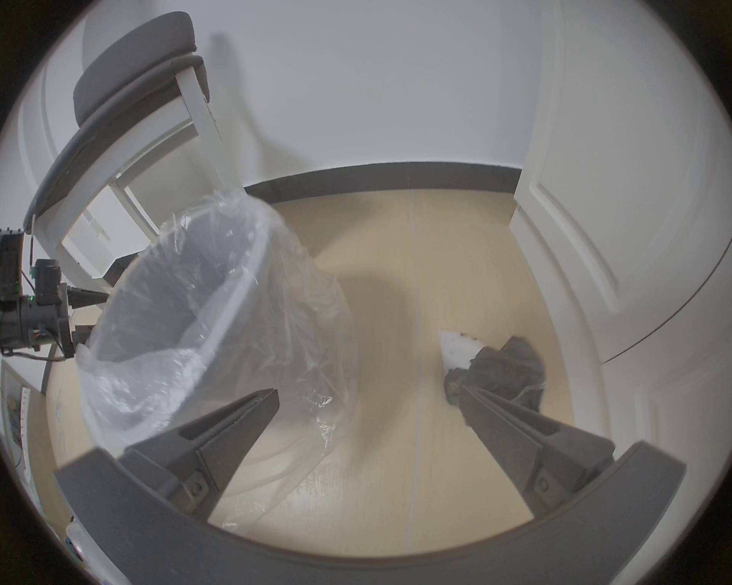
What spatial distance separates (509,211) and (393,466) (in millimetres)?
676

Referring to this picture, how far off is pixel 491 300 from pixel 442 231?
21.4 centimetres

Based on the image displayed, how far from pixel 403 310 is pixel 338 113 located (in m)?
0.56

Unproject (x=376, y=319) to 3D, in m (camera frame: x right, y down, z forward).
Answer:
(0.018, 0.045, 0.343)

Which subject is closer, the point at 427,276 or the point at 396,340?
the point at 396,340

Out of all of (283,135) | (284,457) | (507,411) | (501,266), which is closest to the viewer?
(507,411)

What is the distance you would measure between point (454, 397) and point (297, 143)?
0.75 meters

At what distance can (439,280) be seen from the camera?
373mm

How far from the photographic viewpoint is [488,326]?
303mm

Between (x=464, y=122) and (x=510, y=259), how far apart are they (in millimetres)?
408

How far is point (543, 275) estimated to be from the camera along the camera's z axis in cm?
30.9

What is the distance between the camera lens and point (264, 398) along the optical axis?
73 mm

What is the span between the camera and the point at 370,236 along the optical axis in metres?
0.48

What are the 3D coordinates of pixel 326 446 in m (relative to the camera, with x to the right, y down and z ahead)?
(-0.055, 0.213, 0.229)

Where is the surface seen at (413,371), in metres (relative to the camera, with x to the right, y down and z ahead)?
(0.071, 0.118, 0.281)

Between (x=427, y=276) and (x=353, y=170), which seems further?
(x=353, y=170)

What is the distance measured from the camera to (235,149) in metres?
0.51

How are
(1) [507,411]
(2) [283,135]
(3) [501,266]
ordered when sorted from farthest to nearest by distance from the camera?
(2) [283,135]
(3) [501,266]
(1) [507,411]

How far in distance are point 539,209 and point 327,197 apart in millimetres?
618

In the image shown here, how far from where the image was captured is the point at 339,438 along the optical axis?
0.773ft

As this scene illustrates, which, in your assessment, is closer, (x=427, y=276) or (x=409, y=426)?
(x=409, y=426)

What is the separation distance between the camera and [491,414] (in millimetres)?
64

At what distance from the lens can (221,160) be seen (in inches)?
9.16
